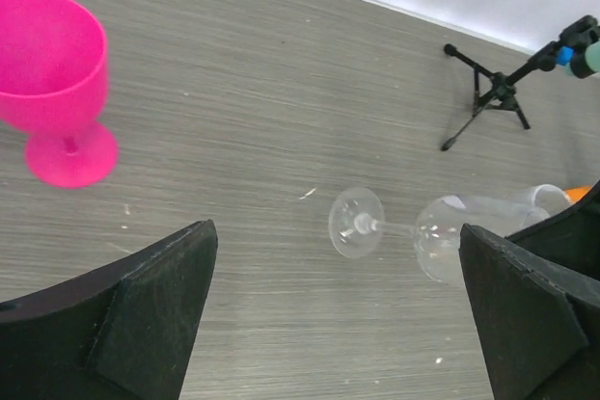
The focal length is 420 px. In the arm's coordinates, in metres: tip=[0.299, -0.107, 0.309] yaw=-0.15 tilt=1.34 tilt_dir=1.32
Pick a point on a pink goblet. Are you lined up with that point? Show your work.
Pink goblet: at (21, 37)
Going straight down, the gripper lands at: (216, 323)
Offset right in the image: about -0.175 m
Offset up in the image: about 0.170 m
Image right, in the arm's axes = (cos(yaw), sin(yaw)) = (cos(-0.15), sin(-0.15)) = (0.989, -0.149)
Image up, in the arm's axes = (-sin(yaw), cos(yaw)) = (0.149, 0.989)
Move = offset right * image right + offset up * image up = -0.175 * (0.989, -0.149) + 0.170 * (0.149, 0.989) = (-0.148, 0.194) m
Goal = tip + move = (0.299, -0.107) + (-0.148, 0.194) = (0.151, 0.087) m
Distance to move = sqrt((-0.148)^2 + 0.194^2) = 0.244 m
Lined up (within 0.02 m)? 0.244 >= 0.02, so no
